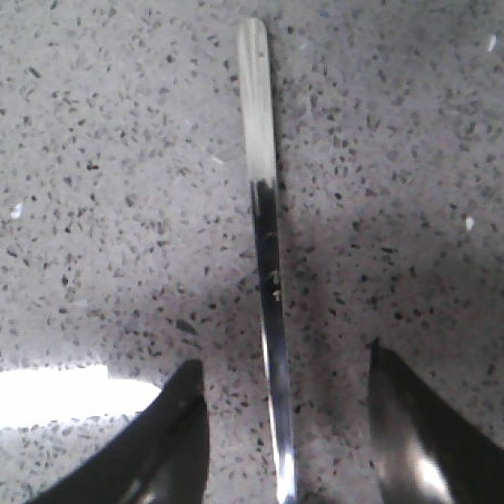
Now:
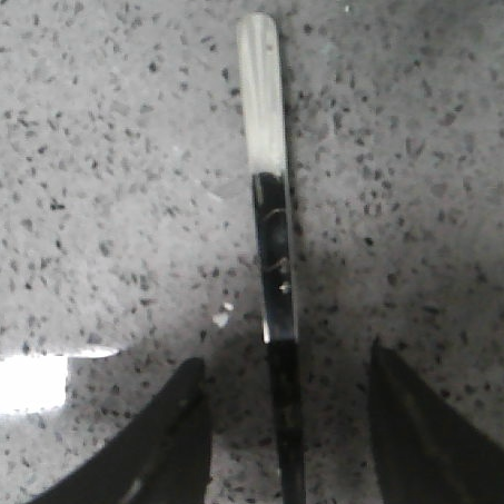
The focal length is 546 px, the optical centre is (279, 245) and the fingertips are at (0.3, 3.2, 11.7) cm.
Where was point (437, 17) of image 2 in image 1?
[390, 22]
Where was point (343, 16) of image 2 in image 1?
[317, 20]
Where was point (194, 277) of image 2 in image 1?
[199, 224]
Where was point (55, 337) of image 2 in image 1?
[88, 272]
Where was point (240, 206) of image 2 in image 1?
[237, 167]
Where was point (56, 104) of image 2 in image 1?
[93, 86]
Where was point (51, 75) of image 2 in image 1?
[90, 64]
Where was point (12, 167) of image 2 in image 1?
[57, 136]
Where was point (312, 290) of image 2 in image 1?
[293, 234]
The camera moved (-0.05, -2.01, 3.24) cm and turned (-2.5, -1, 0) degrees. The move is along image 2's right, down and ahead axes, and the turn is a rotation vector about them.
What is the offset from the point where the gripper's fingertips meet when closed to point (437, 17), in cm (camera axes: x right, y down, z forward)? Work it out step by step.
Match in image 1: (390, 22)
Lens distortion: small
With the camera's turn undone = (390, 22) rotated by (2.5, 1, 0) degrees = (402, -7)
Parallax in x = 402 − 437 = -35 px
Pixels from centre = 402 − 279 = 123 px
Depth = (focal length × move right − pixels from centre × move ahead) / parallax = (546 × (-0.05) − 123 × 3.24) / (-35) = (-27.3 − 398.52) / (-35) = -425.82 / (-35) = 12.2 cm
Right of the camera = (x − centre x) × depth / focal length = (437 − 279) × 12.2 / 546 = 3.5 cm
Down from the camera = (y − centre y) × depth / focal length = (17 − 245) × 12.2 / 546 = -5.1 cm
Offset = (right, down, depth) − fingertips = (3.5, -5.1, 12.2) − (0.3, 3.2, 11.7) = (3.2, -8.3, 0.5) cm
Would closing now pinch that exact spot? no
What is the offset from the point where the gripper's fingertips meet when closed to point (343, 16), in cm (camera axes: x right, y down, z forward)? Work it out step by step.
Match in image 1: (317, 20)
Lens distortion: small, but the shift is too small to rely on once the turn is undone
Estimated depth ≈ 12.1 cm
Right of the camera = (x − centre x) × depth / focal length = (343 − 279) × 12.1 / 546 = 1.4 cm
Down from the camera = (y − centre y) × depth / focal length = (16 − 245) × 12.1 / 546 = -5.1 cm
Offset = (right, down, depth) − fingertips = (1.4, -5.1, 12.1) − (0.3, 3.2, 11.7) = (1.1, -8.3, 0.4) cm
Would closing now pinch that exact spot? no
